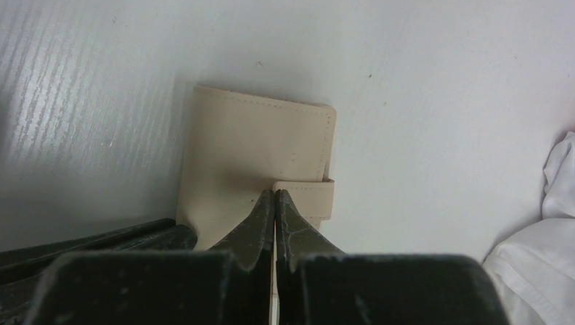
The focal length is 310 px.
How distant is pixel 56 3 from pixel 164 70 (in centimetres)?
4.5

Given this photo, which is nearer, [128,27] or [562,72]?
[128,27]

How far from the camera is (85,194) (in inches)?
5.28

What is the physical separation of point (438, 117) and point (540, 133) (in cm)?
12.5

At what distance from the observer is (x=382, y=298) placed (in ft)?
0.10

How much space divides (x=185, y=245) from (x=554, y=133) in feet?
1.05

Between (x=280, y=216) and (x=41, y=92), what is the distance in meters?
0.11

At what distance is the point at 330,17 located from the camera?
169 millimetres

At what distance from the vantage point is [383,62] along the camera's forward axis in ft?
0.62

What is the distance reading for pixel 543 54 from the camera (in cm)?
25.4

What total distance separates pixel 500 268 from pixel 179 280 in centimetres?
31.7

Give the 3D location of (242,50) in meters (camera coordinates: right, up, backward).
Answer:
(-0.022, 0.055, -0.152)

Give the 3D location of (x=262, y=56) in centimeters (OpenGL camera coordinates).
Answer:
(-1.3, 5.3, -15.7)

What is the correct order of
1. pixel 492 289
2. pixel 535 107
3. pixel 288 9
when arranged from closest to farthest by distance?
1. pixel 492 289
2. pixel 288 9
3. pixel 535 107

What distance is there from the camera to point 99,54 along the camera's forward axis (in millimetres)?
127

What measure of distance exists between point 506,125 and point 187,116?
0.799 ft

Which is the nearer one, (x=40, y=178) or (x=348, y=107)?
(x=40, y=178)

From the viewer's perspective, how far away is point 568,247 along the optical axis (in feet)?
0.88

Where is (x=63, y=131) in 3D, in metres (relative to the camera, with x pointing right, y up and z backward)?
(-0.093, 0.013, -0.126)

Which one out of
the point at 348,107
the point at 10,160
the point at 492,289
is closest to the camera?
the point at 492,289

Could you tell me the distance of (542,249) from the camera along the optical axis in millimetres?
266

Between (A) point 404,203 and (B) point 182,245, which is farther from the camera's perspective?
(A) point 404,203

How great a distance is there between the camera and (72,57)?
0.12 metres
